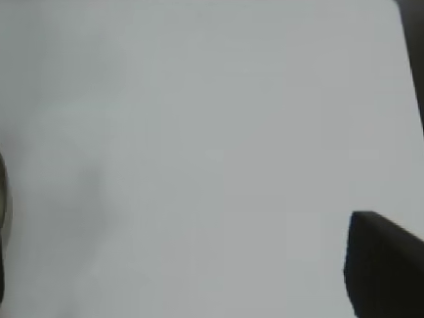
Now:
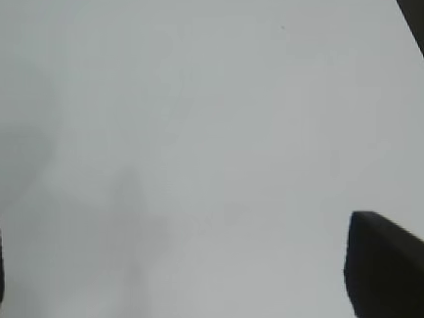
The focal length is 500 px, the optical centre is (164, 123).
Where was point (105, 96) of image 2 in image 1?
[139, 195]
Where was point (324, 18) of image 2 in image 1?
[346, 127]
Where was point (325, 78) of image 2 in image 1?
[337, 201]
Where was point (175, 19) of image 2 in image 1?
[207, 109]
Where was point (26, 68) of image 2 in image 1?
[71, 154]
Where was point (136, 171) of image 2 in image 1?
[162, 283]
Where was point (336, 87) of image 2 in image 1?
[345, 213]
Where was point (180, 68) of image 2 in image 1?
[208, 170]
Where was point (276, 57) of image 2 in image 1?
[296, 169]
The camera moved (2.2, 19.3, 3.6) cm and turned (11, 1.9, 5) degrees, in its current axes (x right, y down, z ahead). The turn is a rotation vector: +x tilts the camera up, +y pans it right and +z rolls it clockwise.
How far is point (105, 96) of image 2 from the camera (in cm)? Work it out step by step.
Same point in image 1: (139, 195)
Lens distortion: small
Without the rotation = (139, 195) rotated by (-11, -1.9, -5) degrees = (132, 300)
Shift in y = 300 - 96 = 204 px
Pixels from centre = 300 - 123 = 177 px
Depth = (focal length × move down - pixels from centre × move ahead) / shift = (500 × 19.3 - 177 × 3.6) / 204 = (9650 - 637.2) / 204 = 9012.8 / 204 = 44.2 cm
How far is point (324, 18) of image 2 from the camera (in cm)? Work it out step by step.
Same point in image 1: (346, 127)
Lens distortion: small
Without the rotation = (346, 127) rotated by (-11, -1.9, -5) degrees = (334, 208)
Shift in y = 208 - 18 = 190 px
Pixels from centre = 208 - 123 = 85 px
Depth = (focal length × move down - pixels from centre × move ahead) / shift = (500 × 19.3 - 85 × 3.6) / 190 = (9650 - 306) / 190 = 9344 / 190 = 49.2 cm
